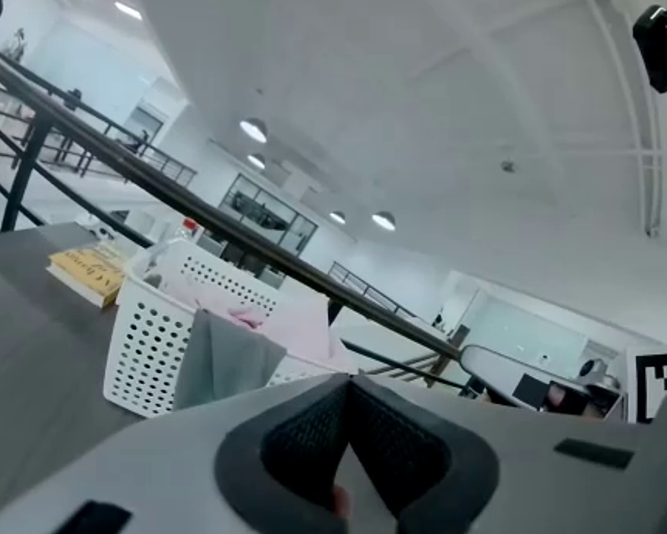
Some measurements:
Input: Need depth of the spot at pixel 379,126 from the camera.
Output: 3.57 m
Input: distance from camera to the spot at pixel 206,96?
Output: 3.75 m
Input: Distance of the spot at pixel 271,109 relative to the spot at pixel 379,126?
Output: 2.35 m
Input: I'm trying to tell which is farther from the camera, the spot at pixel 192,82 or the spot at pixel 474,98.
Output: the spot at pixel 192,82
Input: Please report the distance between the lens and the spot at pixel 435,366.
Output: 3.31 m
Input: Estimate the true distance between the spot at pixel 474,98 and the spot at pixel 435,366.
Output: 3.80 m
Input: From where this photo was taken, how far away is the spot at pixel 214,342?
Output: 0.24 m
